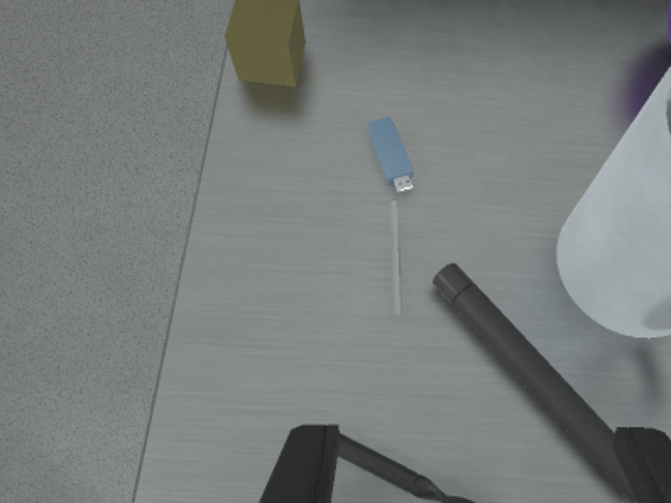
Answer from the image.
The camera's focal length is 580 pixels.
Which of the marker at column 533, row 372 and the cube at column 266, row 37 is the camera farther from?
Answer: the cube
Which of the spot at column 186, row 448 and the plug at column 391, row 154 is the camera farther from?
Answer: the plug at column 391, row 154
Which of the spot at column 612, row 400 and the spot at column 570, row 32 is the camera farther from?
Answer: the spot at column 570, row 32
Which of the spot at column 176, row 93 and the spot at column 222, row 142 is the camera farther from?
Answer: the spot at column 176, row 93
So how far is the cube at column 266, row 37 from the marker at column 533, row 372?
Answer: roughly 19.2 centimetres
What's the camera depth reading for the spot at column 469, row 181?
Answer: roughly 27.3 centimetres
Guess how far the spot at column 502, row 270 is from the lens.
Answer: roughly 25.3 centimetres
